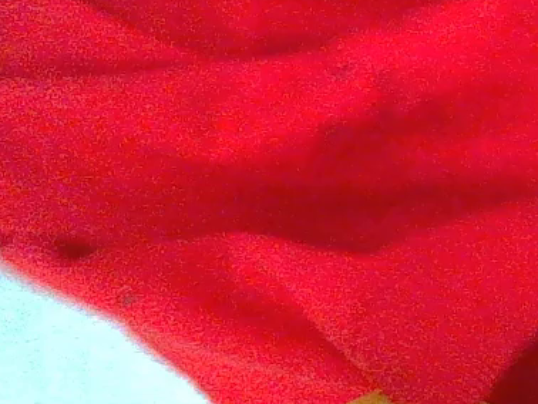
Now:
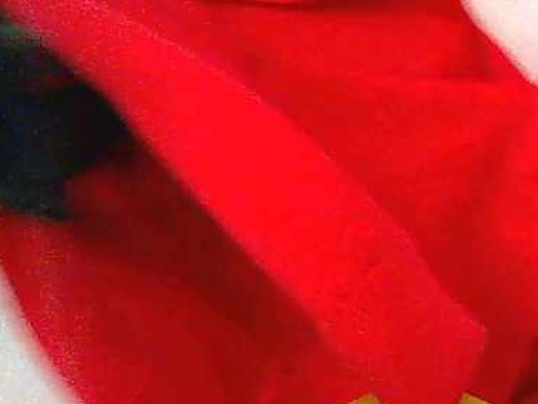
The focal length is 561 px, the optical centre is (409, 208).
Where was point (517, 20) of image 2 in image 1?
out of view
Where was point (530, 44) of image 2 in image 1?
out of view
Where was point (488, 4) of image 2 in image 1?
out of view
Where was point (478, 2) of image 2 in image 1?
out of view
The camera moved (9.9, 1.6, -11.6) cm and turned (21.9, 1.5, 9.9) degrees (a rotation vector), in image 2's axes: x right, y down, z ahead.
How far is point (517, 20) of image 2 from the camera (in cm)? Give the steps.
Match in image 1: out of view, so can't triangulate
Depth by eye ≈ 27.6 cm
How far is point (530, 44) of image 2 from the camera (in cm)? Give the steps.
Match in image 1: out of view, so can't triangulate
Depth by eye ≈ 27.1 cm
